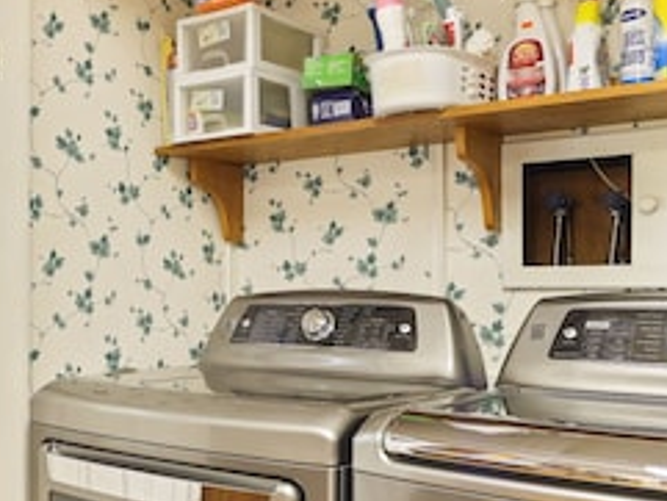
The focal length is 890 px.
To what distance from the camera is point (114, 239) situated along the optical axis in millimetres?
1926

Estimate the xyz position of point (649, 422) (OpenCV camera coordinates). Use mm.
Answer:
(400, 229, 1269)

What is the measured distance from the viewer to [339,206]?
217 cm

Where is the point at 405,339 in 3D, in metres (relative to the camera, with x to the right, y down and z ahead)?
(0.13, 0.17, 1.77)

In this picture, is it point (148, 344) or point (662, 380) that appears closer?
point (662, 380)

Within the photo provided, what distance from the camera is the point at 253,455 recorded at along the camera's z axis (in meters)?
1.35

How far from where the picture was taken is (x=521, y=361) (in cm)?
164

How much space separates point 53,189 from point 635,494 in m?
1.21

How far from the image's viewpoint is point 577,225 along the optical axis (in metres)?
1.93

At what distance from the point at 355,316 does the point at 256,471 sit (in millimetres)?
562

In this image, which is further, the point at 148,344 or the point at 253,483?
the point at 148,344

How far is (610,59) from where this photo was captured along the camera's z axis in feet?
5.91

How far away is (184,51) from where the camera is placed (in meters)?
1.98

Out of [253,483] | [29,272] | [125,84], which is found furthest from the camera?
[125,84]

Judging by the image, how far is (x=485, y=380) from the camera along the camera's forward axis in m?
1.83

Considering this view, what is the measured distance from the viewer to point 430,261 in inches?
80.8

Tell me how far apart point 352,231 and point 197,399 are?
2.54ft

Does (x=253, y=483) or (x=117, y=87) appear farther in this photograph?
(x=117, y=87)

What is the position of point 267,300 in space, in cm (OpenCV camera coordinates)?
(-16, 11, 200)

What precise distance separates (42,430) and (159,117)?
82 cm

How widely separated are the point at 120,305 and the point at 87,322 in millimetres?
107

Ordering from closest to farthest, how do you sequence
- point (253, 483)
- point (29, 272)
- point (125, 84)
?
point (253, 483) < point (29, 272) < point (125, 84)

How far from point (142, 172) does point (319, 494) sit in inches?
39.4
